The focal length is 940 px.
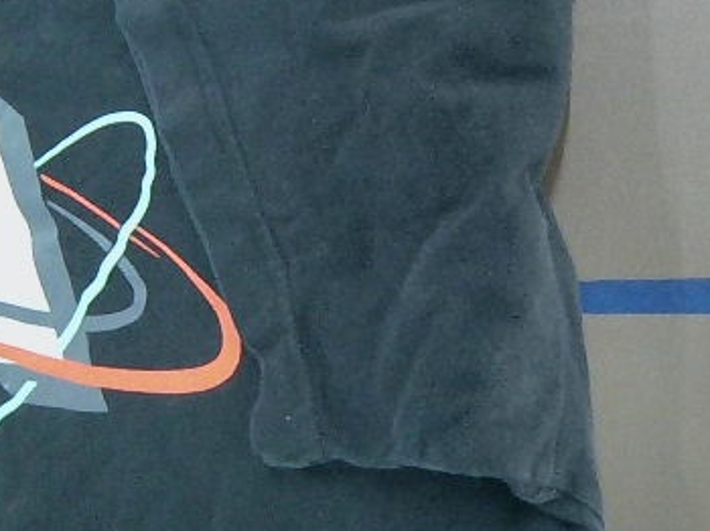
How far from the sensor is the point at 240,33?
0.312m

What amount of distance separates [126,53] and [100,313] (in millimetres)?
90

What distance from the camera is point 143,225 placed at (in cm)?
33.1

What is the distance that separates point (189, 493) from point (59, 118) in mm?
140

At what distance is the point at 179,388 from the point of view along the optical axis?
1.059 ft

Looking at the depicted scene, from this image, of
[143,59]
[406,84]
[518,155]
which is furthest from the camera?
[143,59]

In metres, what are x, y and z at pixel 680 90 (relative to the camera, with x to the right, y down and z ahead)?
(0.091, -0.049, 0.255)

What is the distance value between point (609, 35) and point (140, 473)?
8.24 inches

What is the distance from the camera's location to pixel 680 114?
255mm

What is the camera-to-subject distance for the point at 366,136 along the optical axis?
0.943 ft

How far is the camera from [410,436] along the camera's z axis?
0.864 ft

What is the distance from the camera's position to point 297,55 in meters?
0.302

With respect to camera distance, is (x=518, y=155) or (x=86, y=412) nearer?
(x=518, y=155)

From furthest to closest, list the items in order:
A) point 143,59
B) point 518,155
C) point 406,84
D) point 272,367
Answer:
point 143,59, point 272,367, point 406,84, point 518,155

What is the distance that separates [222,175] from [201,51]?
1.67 inches

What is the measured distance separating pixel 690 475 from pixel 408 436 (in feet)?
0.259

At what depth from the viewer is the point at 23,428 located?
351 millimetres

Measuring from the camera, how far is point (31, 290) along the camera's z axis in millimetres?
351

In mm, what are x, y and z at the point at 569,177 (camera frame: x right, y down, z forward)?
(62, -26, 269)

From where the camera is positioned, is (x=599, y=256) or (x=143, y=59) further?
(x=143, y=59)

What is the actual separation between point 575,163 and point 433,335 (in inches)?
2.57

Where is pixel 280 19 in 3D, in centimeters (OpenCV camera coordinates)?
(-2.3, -7.9, 30.4)

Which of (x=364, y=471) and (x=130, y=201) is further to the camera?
(x=130, y=201)
